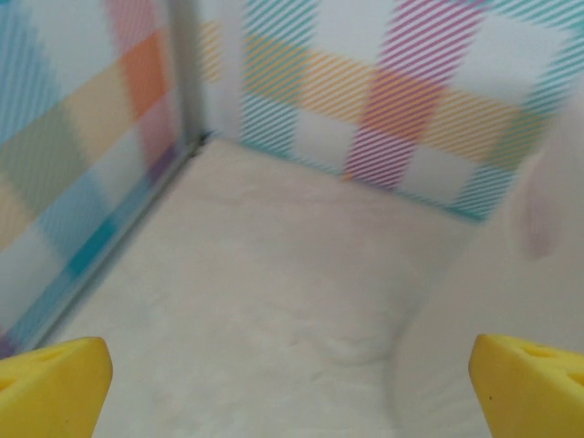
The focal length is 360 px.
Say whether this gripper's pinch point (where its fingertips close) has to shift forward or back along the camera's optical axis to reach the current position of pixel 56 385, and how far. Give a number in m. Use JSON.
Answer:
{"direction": "back", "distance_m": 0.020}

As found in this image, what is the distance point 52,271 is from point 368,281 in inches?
14.32

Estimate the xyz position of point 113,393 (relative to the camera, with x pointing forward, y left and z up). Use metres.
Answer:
(0.332, 0.162, -0.162)

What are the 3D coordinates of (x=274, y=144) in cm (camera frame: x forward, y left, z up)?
(57.8, 2.0, 12.2)

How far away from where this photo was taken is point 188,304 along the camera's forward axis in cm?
39.5

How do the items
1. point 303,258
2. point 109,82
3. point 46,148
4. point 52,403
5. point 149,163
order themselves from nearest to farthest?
point 52,403, point 46,148, point 109,82, point 303,258, point 149,163

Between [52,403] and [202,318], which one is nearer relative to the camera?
[52,403]

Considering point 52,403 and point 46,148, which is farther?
point 46,148

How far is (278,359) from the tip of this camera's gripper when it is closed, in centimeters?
29.8

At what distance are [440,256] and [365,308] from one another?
0.139 m

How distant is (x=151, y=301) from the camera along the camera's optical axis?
0.392 meters

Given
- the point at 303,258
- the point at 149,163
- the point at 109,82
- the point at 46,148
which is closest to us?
the point at 46,148

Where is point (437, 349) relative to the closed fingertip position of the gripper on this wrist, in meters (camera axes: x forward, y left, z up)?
(0.196, -0.121, -0.070)

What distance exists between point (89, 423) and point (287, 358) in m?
0.305

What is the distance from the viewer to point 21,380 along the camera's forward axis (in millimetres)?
68

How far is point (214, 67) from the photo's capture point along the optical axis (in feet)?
1.679

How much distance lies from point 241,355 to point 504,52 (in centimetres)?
42.8

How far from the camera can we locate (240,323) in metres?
0.388

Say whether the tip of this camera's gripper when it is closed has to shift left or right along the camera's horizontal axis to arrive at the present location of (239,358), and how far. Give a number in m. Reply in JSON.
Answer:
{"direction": "left", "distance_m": 0.049}

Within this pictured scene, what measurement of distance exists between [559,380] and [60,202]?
0.424 metres

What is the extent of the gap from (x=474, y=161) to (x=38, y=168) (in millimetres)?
516

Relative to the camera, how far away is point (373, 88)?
46.0 centimetres

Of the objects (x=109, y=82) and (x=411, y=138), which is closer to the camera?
(x=109, y=82)

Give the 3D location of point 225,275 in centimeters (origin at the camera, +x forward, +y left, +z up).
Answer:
(42.2, 7.2, -6.5)

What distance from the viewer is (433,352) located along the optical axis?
29.3 centimetres

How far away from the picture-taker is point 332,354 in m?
0.379

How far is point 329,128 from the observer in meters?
0.524
